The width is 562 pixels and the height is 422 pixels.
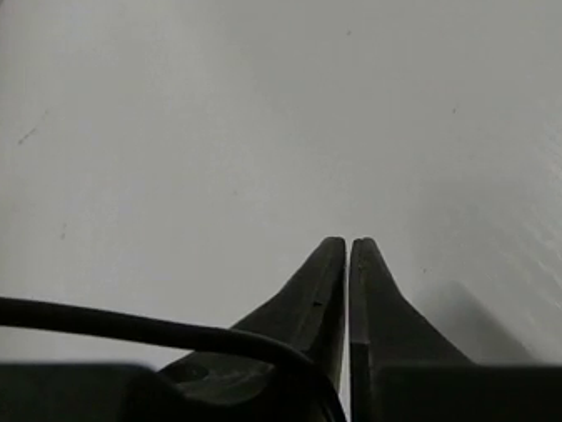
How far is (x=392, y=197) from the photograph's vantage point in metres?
0.182

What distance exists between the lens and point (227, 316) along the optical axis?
0.223 metres

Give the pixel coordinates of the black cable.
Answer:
(77, 316)

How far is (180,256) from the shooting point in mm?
258

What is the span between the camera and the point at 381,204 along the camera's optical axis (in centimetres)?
18.4

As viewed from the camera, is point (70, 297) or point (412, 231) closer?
point (412, 231)

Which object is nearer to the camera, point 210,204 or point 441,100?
point 441,100

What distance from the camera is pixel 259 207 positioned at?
229mm

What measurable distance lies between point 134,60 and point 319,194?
190 mm

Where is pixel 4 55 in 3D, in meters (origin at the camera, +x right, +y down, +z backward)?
(-0.227, -0.130, -0.570)

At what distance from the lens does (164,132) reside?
30.2cm

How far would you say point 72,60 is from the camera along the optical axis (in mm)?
432

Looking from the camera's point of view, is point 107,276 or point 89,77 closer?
point 107,276

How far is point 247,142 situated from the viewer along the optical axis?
0.247 metres

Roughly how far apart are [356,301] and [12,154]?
0.409 m

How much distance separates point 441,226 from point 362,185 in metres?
0.034

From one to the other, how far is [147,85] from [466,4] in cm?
19.2

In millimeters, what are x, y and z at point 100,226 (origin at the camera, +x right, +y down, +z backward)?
(-83, 6, -321)
